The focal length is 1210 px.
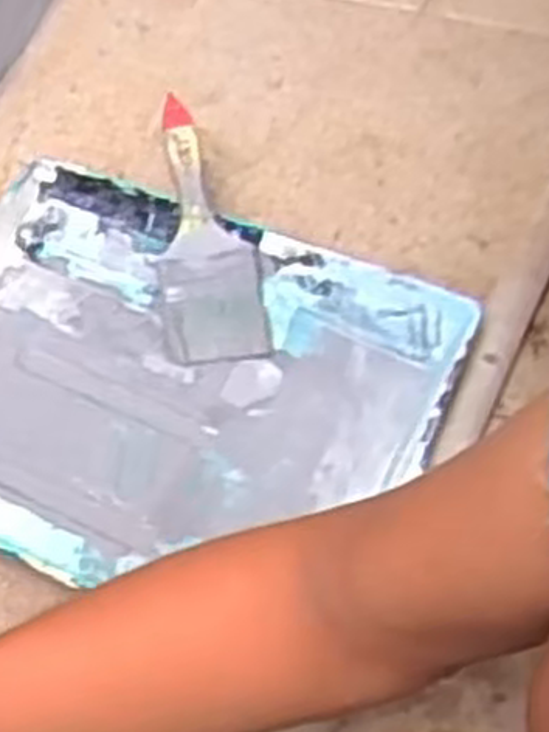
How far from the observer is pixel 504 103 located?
1.041m

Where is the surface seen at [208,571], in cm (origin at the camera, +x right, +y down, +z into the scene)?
(-2.4, 7.5, 44.5)

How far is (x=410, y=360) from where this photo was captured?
0.851 metres

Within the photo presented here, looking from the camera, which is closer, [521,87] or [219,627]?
[219,627]

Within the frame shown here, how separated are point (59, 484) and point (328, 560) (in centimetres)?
35.6

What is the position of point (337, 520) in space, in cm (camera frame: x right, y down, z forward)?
(2.3, 5.8, 46.1)

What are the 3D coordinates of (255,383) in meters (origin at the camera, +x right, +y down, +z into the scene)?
(-0.014, 0.012, 0.829)

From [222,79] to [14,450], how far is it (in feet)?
1.381

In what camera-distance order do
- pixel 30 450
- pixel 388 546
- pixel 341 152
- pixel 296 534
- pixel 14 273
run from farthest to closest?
pixel 341 152, pixel 14 273, pixel 30 450, pixel 296 534, pixel 388 546

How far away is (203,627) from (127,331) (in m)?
0.430

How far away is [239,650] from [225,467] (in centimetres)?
36.2

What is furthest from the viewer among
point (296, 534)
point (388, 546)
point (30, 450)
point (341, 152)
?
point (341, 152)

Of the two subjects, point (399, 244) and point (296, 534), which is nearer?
point (296, 534)

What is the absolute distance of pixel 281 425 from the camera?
81.6 cm

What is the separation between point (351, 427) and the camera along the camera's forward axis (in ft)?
2.698

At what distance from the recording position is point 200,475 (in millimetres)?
784

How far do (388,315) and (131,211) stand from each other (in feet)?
0.652

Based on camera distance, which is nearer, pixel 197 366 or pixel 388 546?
pixel 388 546

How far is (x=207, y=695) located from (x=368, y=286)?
0.448m

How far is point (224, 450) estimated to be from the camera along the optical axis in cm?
79.5

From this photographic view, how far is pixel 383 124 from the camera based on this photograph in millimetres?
1016

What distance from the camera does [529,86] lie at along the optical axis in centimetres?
105.1

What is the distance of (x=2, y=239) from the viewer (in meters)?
0.858
